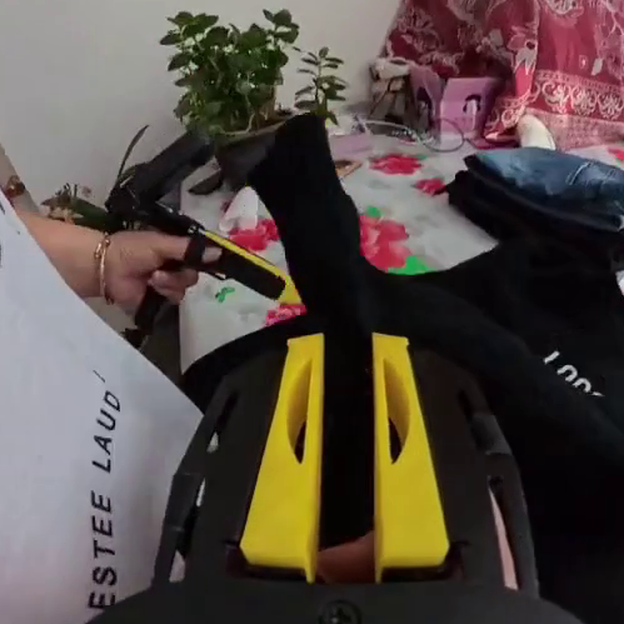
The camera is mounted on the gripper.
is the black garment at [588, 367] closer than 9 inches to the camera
No
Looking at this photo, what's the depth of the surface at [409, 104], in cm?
113.0 centimeters
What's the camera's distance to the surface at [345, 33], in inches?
46.0 inches
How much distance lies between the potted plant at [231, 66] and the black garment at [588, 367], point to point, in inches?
36.4 inches
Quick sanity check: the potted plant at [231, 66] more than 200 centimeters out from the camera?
No
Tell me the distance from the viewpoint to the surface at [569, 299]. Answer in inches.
18.0 inches
